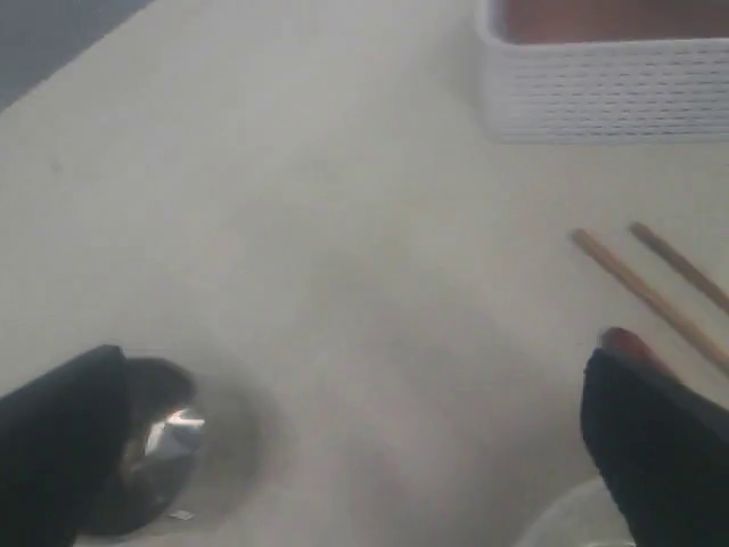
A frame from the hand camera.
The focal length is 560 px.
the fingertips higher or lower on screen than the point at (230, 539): higher
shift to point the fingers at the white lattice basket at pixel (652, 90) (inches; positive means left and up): (-5.8, 1.8)
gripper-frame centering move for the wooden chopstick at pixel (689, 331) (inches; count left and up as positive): (-6.5, -2.7)
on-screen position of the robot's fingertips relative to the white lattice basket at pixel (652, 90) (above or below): below
